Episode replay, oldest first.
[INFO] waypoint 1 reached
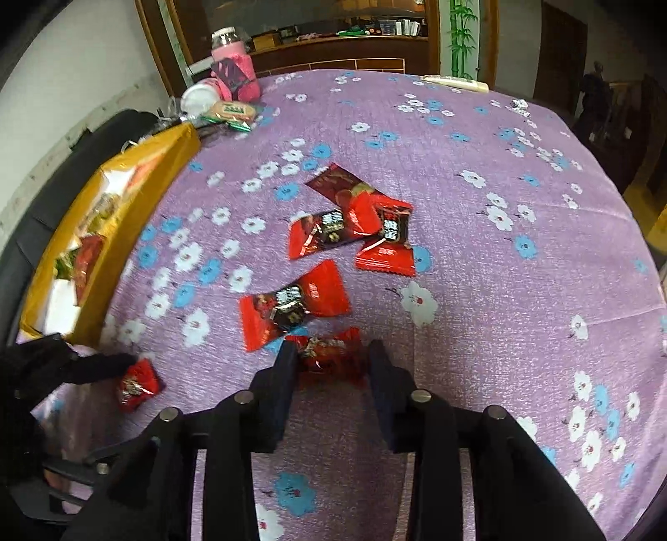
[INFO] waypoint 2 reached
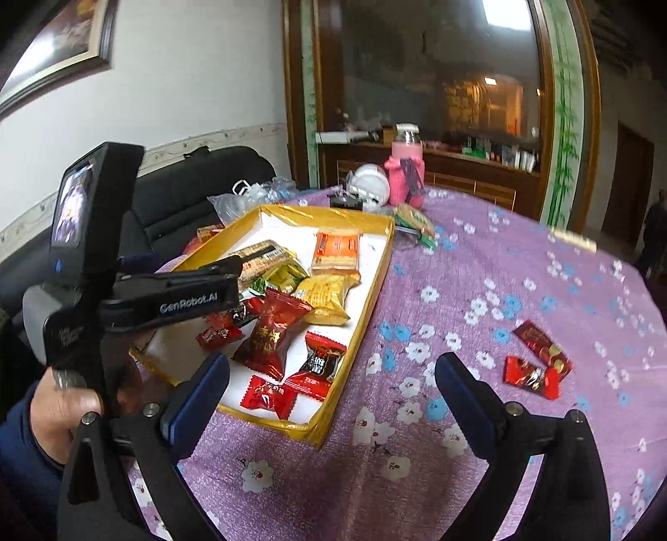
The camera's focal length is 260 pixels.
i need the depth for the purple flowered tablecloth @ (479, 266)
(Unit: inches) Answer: ~13 inches
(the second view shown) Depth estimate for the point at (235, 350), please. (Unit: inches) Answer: ~9 inches
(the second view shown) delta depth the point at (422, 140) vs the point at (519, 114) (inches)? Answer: ~16 inches
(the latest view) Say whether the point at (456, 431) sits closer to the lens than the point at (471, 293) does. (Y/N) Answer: Y
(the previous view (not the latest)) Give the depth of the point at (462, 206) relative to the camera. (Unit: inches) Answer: ~7 inches
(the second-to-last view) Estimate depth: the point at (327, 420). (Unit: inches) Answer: ~4 inches
